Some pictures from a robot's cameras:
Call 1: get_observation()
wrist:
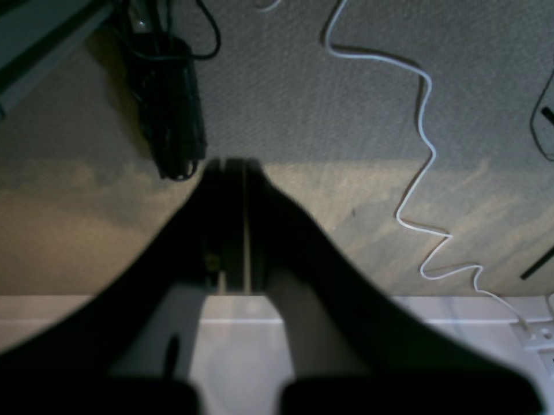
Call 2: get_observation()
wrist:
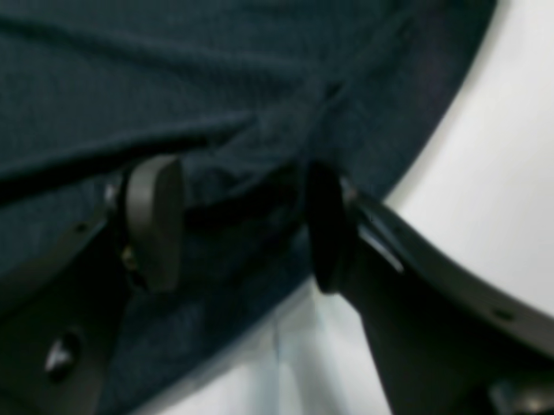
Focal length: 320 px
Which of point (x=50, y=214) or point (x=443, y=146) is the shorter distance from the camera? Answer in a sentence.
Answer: Of the two, point (x=50, y=214) and point (x=443, y=146), the one nearest the camera is point (x=50, y=214).
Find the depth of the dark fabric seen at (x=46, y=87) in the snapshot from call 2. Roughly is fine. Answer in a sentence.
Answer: Seen from the camera, the dark fabric seen at (x=46, y=87) in the snapshot from call 2 lies at a depth of 15 cm.
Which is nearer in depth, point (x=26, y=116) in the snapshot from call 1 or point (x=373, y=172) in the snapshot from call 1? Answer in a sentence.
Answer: Looking at point (x=26, y=116) in the snapshot from call 1 and point (x=373, y=172) in the snapshot from call 1, what sits nearer the lens is point (x=26, y=116) in the snapshot from call 1.
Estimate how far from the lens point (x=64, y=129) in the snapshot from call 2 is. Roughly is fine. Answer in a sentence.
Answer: The image puts point (x=64, y=129) in the snapshot from call 2 at a depth of 15 cm.
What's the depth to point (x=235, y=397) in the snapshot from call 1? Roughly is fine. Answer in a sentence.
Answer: From where the picture was taken, point (x=235, y=397) in the snapshot from call 1 is about 105 cm away.
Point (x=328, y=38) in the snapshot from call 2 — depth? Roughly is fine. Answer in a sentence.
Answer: Point (x=328, y=38) in the snapshot from call 2 appears at a camera distance of 17 cm.
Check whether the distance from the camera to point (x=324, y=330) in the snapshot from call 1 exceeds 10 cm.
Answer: No
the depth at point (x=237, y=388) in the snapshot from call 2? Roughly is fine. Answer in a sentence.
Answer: Relative to the camera, point (x=237, y=388) in the snapshot from call 2 sits at a depth of 12 cm.
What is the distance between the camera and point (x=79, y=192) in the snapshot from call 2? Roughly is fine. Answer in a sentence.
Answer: In camera coordinates, point (x=79, y=192) in the snapshot from call 2 has a depth of 14 cm.
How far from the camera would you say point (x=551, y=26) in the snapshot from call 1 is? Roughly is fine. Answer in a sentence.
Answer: The range from the camera to point (x=551, y=26) in the snapshot from call 1 is 62 cm.
